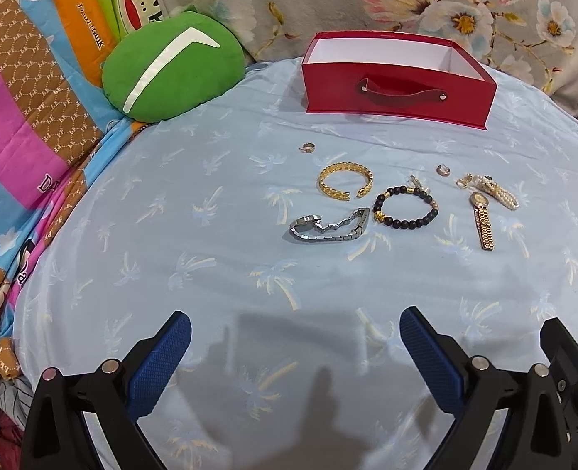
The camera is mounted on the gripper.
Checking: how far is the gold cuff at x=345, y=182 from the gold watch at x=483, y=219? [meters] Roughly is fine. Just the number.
0.16
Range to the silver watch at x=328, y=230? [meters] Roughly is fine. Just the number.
0.24
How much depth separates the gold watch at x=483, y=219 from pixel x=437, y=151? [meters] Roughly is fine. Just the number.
0.08
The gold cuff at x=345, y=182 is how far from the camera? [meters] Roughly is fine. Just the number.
0.28
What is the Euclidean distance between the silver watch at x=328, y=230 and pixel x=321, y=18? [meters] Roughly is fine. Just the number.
0.58
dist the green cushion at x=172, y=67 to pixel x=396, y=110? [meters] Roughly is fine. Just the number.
0.48
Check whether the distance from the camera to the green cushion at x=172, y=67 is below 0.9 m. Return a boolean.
true
